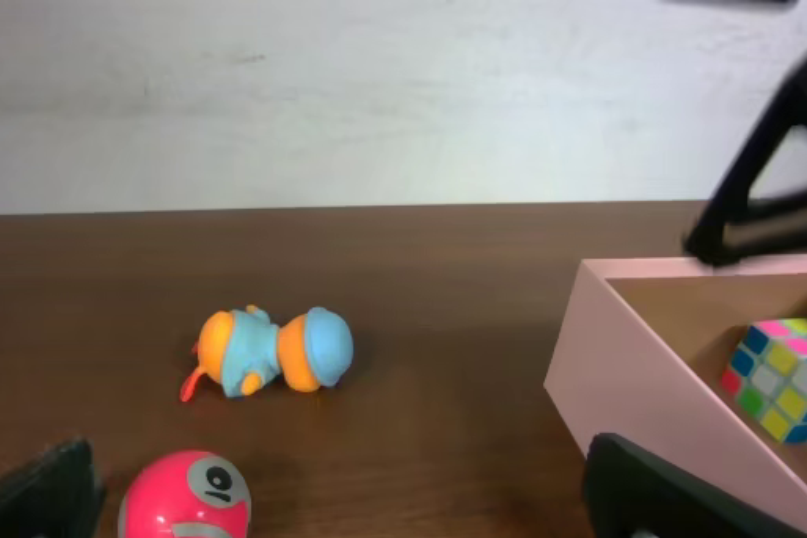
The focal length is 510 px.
Could you estimate how far the cube at (x=787, y=370) is from the fingertips of the gripper?
Approximately 34.9 cm.
